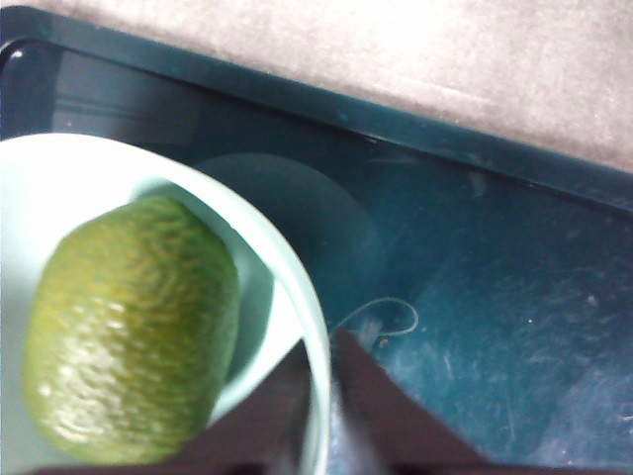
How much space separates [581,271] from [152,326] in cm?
11.7

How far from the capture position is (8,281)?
0.128 metres

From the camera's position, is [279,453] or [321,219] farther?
[321,219]

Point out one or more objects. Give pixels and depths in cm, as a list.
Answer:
- tray (475,298): 13.7 cm

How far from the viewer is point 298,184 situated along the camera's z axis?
0.142 metres

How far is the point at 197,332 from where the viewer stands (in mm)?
110

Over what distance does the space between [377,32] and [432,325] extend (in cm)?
9.1

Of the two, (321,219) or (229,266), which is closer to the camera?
(229,266)

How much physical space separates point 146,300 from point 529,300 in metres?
0.107

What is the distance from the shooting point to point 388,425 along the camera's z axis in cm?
7.5

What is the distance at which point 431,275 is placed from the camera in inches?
5.46

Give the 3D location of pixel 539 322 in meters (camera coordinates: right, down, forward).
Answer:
(0.064, 0.026, 0.134)

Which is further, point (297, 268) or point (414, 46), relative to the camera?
point (414, 46)

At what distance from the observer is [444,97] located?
0.437 ft

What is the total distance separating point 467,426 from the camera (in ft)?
0.468

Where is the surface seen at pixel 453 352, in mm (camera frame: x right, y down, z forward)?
(41, 37, 140)

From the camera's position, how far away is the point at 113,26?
0.491 ft

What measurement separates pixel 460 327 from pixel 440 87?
0.240ft
